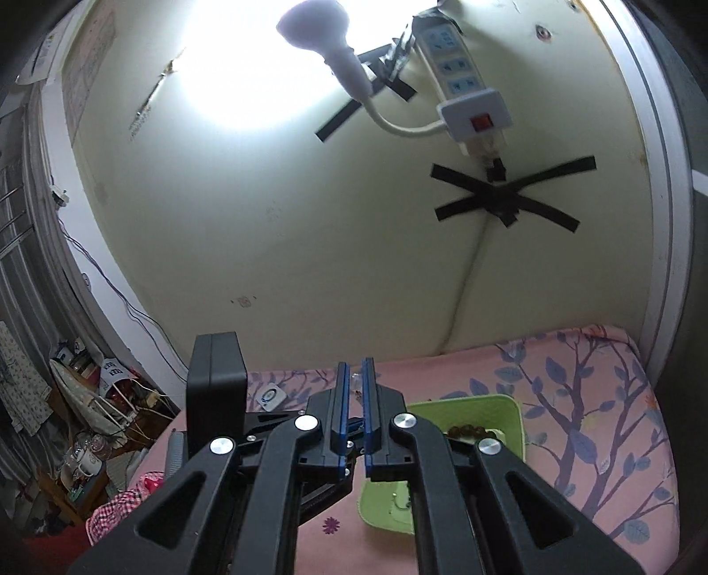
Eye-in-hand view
> Who's farther from the camera here, the surface at <273, 503> or the surface at <452, 339>?
surface at <452, 339>
> From the surface at <273, 503>, how far is the surface at <339, 99>, in cm? Leave out the unit.
38.1
> how much deeper in the frame is the surface at <339, 99> than the surface at <342, 461>
(in cm) Leave out the unit.
20.7
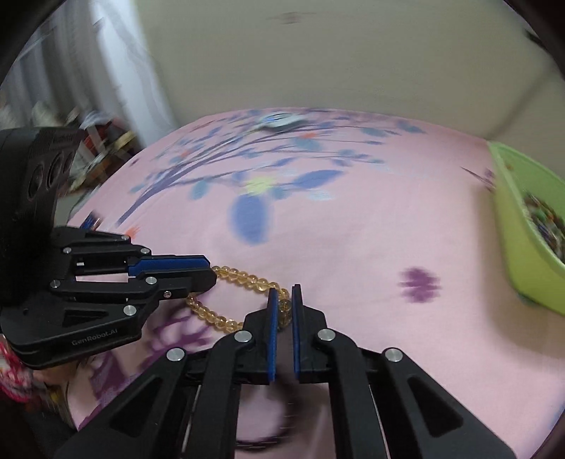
> Who's farther from the camera here, the surface at <290, 196> or the surface at <213, 293>?
surface at <290, 196>
> From the surface at <454, 326>, how far is the surface at <394, 355>, in cm? Leave out the unit.
7.1
> how much deeper in the frame is the surface at <420, 287> than the surface at <454, 326>
(in cm) Leave out the unit.
2.3
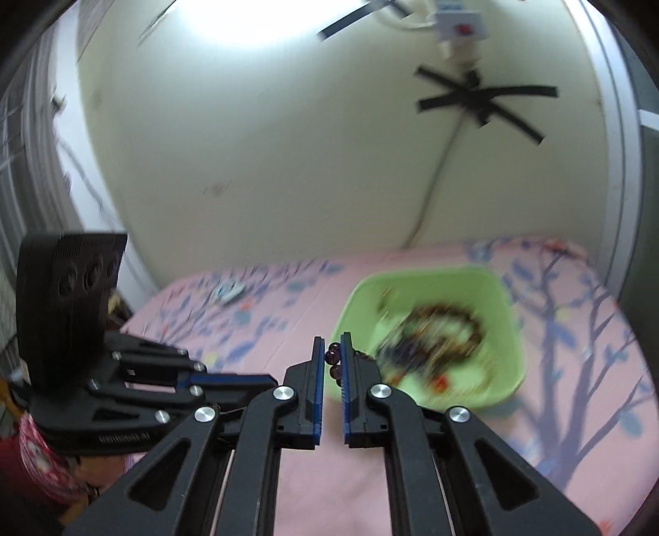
> Who's farther from the camera here, the surface at <449, 217> or the surface at <227, 236>?
surface at <227, 236>
> From the surface at <449, 210>, how far is the surface at <295, 316>, in cm? Leave out the unit.
30.0
> how much deeper in the frame is the surface at <295, 316> than the surface at <526, 368>
(in cm) Leave out the unit.
20.9
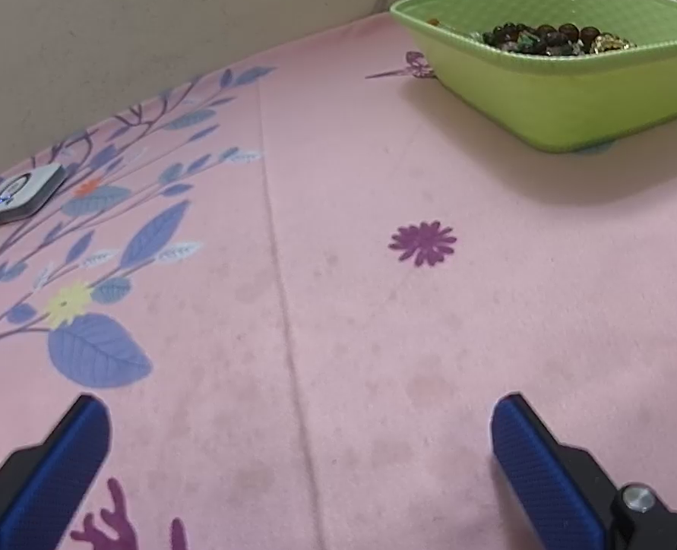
> Who's farther from the camera here, the surface at <51, 194> or the surface at <469, 439>?
surface at <51, 194>
> From the surface at <102, 17>, how far is the surface at <482, 424>, in cm? Leave out the unit.
43.4
